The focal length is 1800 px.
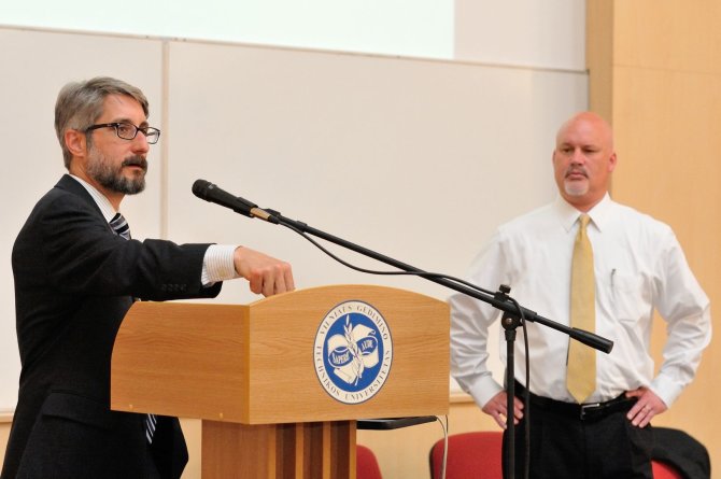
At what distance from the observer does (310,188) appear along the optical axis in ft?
26.0

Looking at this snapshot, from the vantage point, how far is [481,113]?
8501 millimetres

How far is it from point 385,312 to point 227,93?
3.77 meters

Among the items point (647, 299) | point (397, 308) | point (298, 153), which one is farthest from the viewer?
point (298, 153)

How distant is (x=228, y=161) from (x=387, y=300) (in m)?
3.68

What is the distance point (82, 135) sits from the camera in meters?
4.65

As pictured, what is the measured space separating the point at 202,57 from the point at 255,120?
0.36 meters

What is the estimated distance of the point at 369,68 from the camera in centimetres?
815

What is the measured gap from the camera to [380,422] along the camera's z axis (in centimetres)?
405

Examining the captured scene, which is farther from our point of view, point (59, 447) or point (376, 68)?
point (376, 68)

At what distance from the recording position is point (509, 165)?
8566 millimetres

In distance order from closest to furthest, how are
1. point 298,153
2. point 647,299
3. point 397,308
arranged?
point 397,308 → point 647,299 → point 298,153

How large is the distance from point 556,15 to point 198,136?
2.28 m

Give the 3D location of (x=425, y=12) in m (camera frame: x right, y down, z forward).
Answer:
(0.31, -1.08, 8.52)

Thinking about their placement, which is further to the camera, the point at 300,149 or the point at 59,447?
the point at 300,149

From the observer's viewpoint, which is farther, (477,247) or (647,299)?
(477,247)

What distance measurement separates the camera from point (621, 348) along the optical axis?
6246 mm

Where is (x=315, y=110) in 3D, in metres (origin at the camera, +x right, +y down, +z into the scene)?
(-0.20, -0.57, 7.96)

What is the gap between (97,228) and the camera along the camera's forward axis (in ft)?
13.8

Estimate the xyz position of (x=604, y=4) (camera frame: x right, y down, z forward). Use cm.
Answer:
(120, -115, 884)

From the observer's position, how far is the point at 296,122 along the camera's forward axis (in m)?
7.89

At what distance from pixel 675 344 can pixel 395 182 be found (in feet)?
6.40

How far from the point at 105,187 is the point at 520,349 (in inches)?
85.3
